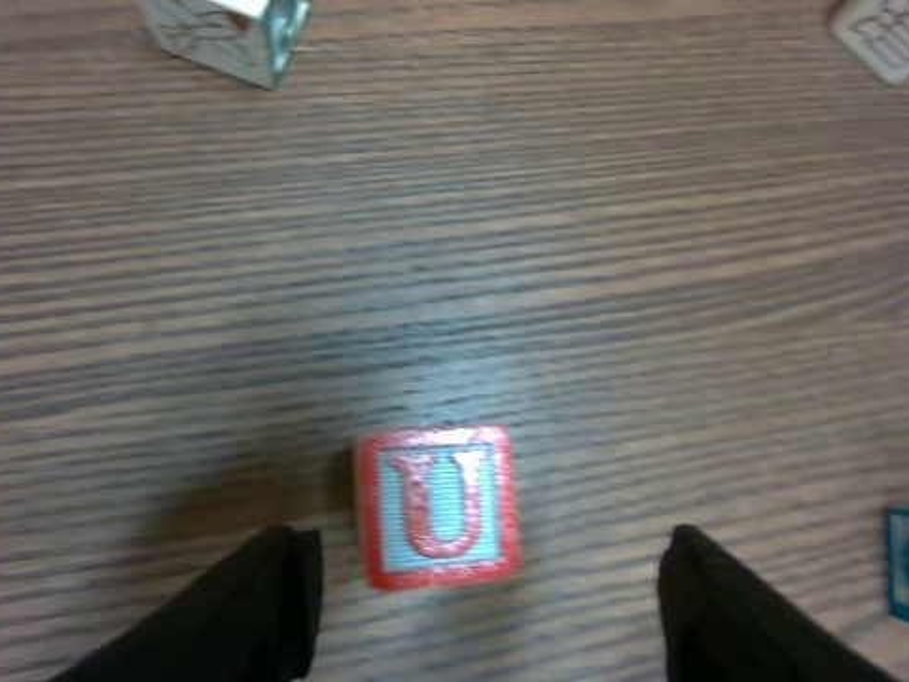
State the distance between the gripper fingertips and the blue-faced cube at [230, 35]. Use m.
0.130
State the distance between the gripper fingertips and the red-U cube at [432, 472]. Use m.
0.028
